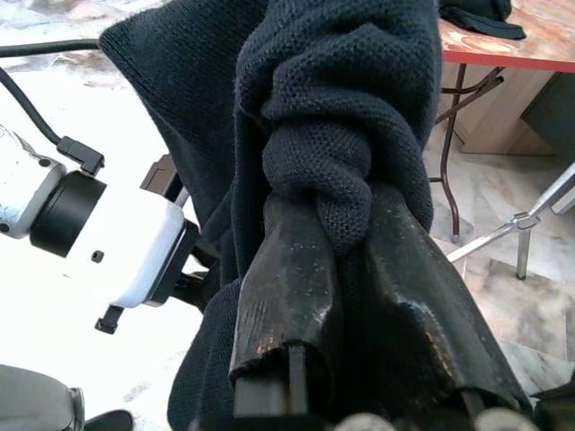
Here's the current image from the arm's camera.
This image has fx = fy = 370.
**State how much farther from the camera pixel (137, 286) is than the knit at (333, 135). Give it in meters.**
0.113

**If I'm looking through this camera, how far away is pixel (362, 114), in meters?**
0.067

**Between pixel (168, 266) and pixel (378, 237), which is nearer the lens?**
pixel (378, 237)

**Depth estimate for pixel (57, 170), please. Give it in meters.**
0.196

**In this picture, how far from the camera is pixel (514, 281), in meters?**
1.133

**Pixel (381, 25) — depth, in meters?**
0.067

